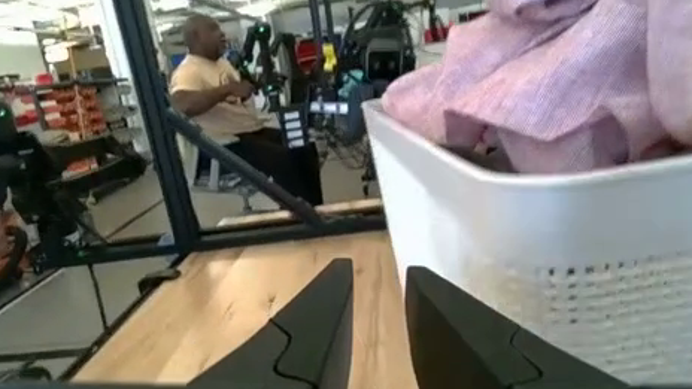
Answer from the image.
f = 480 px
Need depth of the point at (639, 252) from the camera. Measure in millimeters. Answer in JSON.
Answer: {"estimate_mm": 127}
Ranking the point at (455, 81) and the point at (193, 228) by distance from the camera, which comes out farther? Answer in JSON.
Answer: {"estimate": "point at (193, 228)"}
whats closer to the camera the point at (442, 294) or the point at (558, 188)
Answer in JSON.
Answer: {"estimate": "point at (442, 294)"}
What is the direct line distance between the point at (455, 81) and the point at (558, 188) (millimeters)? Answer in JSON.
Answer: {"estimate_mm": 184}
Camera distance of the point at (580, 343) (millimeters)? Answer in JSON.
Answer: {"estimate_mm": 137}
